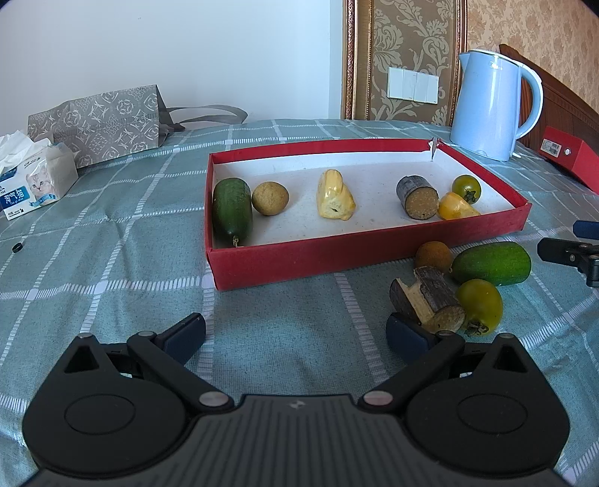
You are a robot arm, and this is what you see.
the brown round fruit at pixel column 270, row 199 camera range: 23.3 cm.
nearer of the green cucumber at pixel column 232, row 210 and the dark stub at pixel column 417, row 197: The green cucumber.
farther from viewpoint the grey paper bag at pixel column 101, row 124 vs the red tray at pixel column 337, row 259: The grey paper bag.
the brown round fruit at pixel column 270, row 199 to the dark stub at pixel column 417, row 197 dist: 13.2 cm.
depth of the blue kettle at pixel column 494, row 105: 41.1 cm.
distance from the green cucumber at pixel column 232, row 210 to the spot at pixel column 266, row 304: 7.5 cm.
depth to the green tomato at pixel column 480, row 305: 13.2 cm.
